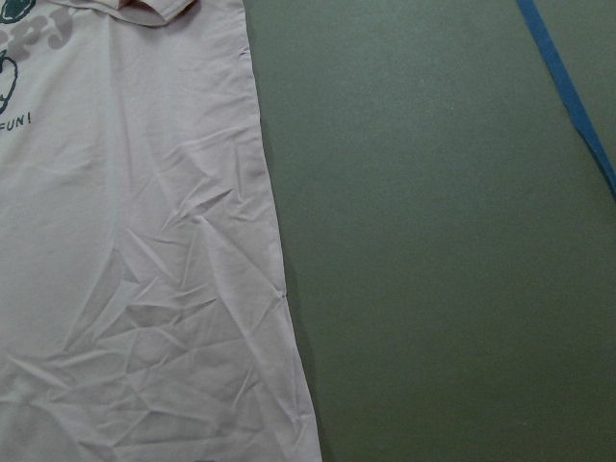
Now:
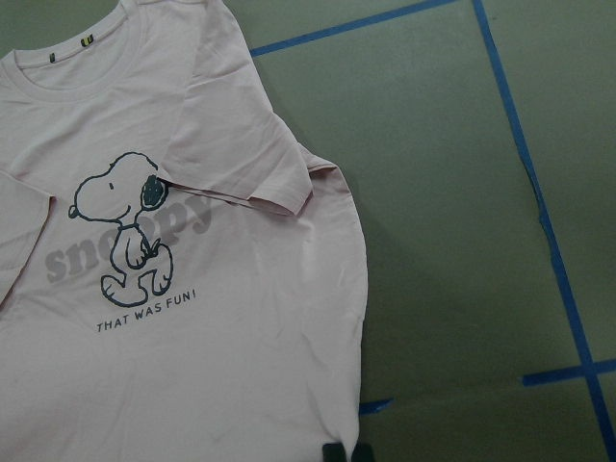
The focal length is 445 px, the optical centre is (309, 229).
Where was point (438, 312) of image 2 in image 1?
[451, 392]
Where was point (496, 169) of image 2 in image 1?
[532, 143]
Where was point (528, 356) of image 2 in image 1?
out of view
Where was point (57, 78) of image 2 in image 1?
out of view
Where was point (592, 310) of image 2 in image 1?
out of view
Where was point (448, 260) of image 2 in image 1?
[462, 298]
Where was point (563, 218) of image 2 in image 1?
out of view
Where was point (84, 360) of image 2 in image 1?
out of view
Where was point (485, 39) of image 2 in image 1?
out of view
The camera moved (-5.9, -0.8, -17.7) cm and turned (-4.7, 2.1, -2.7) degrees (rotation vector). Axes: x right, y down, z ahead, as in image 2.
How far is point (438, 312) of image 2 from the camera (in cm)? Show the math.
In image 1: (451, 392)
Lens distortion: small
Corrected for the turn = (451, 392) rotated by (4.7, -2.1, 2.7) degrees = (423, 356)
Disparity in y = 356 - 312 = 44 px
Pixels from centre = 356 - 229 = 127 px
Depth = (focal length · move down - pixels from centre · move ahead) / disparity = (445 · (-0.8) - 127 · (-17.7)) / 44 = (-356 - (-2247.9)) / 44 = 1891.9 / 44 = 43.0 cm
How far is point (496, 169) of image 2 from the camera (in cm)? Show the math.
In image 1: (532, 143)
Lens distortion: small
Corrected for the turn = (532, 143) rotated by (4.7, -2.1, 2.7) degrees = (520, 117)
Disparity in y = 117 - 169 = -52 px
Pixels from centre = 117 - 229 = -112 px
Depth = (focal length · move down - pixels from centre · move ahead) / disparity = (445 · (-0.8) - (-112) · (-17.7)) / (-52) = (-356 - 1982.4) / (-52) = -2338.4 / (-52) = 45.0 cm
